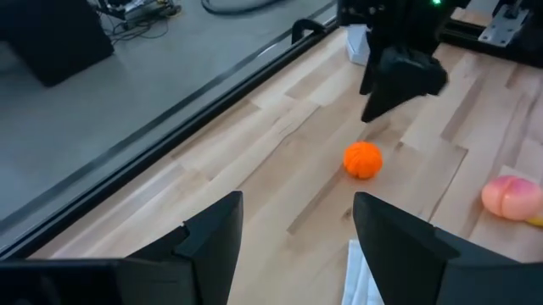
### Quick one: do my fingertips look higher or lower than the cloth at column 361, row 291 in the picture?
The fingertips are higher in the picture.

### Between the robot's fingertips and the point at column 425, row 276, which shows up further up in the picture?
The robot's fingertips are further up in the picture.

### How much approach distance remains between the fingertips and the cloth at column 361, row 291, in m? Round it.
0.11m from the fingertips.

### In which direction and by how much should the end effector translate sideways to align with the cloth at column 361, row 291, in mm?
It comes to 74mm to the right.

